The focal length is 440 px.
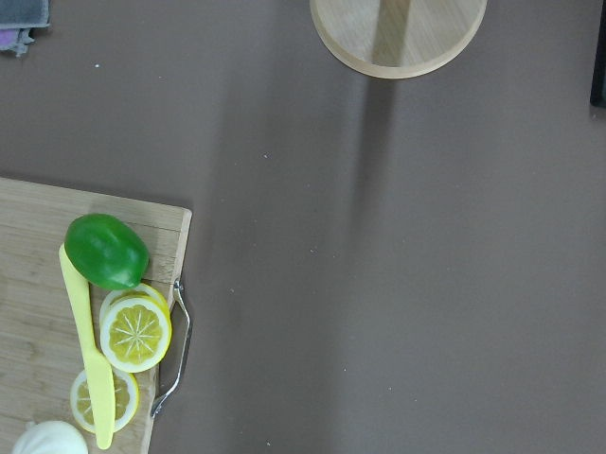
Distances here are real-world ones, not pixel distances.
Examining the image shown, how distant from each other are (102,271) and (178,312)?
76 mm

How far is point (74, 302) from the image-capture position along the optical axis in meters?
0.367

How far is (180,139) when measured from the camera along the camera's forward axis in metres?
0.391

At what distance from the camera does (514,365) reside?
0.349 meters

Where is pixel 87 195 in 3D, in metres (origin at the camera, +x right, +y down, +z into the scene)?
(-0.190, -0.027, 0.384)

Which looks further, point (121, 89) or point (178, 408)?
point (121, 89)

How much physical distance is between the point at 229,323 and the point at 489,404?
8.66 inches

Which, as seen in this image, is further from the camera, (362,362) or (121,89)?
(121,89)

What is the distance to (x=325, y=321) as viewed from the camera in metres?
0.366

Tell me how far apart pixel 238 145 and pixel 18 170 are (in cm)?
20.9

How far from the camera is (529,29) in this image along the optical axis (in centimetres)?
37.0

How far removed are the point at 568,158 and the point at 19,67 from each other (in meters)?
0.499

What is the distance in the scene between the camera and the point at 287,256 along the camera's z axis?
37.3cm

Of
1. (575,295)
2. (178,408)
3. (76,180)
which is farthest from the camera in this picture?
(76,180)

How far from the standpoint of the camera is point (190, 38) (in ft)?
1.307

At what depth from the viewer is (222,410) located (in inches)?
14.48

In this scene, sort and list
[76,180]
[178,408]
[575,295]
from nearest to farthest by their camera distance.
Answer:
1. [575,295]
2. [178,408]
3. [76,180]

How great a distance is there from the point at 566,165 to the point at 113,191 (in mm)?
389

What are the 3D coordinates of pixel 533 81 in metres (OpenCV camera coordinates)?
(0.192, -0.121, 0.366)

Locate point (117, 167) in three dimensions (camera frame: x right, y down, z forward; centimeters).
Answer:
(-16.8, -5.2, 39.5)

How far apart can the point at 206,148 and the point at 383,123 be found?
0.155m

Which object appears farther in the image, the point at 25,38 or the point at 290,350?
the point at 25,38

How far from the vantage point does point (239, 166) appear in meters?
0.384
